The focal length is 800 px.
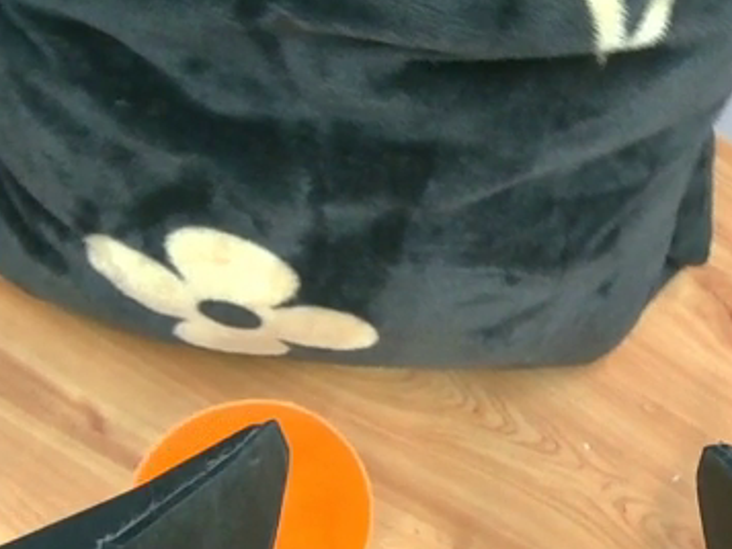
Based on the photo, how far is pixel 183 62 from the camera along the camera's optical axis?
0.278m

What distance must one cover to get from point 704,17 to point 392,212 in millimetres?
129

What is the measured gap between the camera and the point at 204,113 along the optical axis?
290mm

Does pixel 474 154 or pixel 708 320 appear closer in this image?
pixel 474 154

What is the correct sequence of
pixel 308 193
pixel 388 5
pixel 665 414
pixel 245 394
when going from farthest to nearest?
1. pixel 665 414
2. pixel 245 394
3. pixel 308 193
4. pixel 388 5

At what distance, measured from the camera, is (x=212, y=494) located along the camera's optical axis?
117 millimetres

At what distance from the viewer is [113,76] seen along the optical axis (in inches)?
11.37

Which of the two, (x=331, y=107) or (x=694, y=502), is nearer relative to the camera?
(x=331, y=107)

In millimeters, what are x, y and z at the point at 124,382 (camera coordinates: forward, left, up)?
(454, 129, -59)

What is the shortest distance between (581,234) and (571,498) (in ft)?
0.664

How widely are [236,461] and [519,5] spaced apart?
0.531 feet

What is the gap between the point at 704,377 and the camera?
1.708ft

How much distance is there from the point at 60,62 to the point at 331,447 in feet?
0.523

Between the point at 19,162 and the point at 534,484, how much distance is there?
12.34 inches

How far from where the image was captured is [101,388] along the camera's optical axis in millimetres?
451

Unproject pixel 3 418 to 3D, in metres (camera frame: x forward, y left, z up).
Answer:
(0.435, 0.184, -0.075)

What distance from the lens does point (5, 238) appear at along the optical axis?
390 millimetres

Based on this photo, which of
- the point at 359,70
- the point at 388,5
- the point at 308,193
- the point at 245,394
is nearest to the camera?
the point at 388,5

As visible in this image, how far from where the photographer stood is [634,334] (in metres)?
0.526

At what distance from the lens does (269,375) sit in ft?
1.540

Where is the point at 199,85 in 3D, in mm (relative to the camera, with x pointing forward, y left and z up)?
(285, 54, 62)

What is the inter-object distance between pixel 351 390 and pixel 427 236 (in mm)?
185
